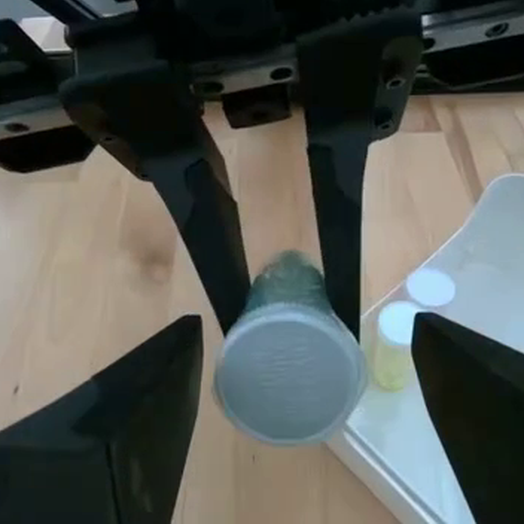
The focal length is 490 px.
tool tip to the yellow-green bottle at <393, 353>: 165 millimeters
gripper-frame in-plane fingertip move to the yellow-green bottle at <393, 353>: 55 millimeters to the right, then 85 millimeters down
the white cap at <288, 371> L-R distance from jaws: 8 millimeters to the left
